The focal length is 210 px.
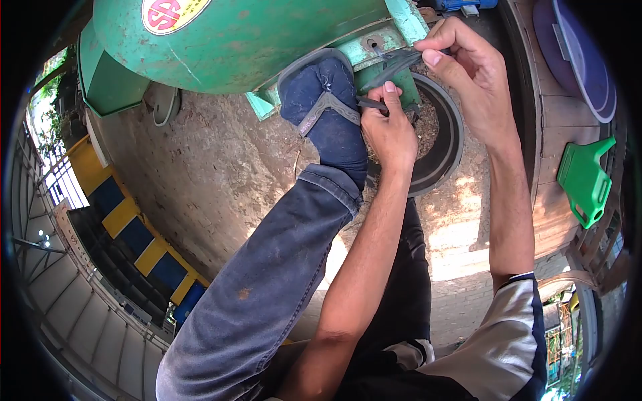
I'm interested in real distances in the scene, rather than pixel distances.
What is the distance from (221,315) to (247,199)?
1511 mm

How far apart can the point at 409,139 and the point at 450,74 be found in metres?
0.131

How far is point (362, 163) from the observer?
300mm

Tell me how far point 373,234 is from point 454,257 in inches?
56.23

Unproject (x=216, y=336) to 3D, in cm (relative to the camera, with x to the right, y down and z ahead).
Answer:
(-10.6, 12.8, 15.1)

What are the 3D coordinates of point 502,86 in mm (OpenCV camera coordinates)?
(142, -96, 94)

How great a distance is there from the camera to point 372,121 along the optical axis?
0.833 feet

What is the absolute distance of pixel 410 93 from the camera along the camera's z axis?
0.283 metres

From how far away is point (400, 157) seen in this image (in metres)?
0.247

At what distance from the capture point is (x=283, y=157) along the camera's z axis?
4.078 ft

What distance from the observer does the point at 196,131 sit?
1.321 m

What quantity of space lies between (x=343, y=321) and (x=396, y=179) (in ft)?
0.710

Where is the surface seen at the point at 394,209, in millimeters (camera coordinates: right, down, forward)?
(95, 4, 264)

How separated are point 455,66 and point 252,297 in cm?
27.5

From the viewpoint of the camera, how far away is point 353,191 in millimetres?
287

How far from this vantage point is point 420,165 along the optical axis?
927mm

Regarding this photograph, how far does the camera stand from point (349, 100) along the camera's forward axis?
222 millimetres

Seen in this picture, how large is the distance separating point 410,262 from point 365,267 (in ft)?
1.284
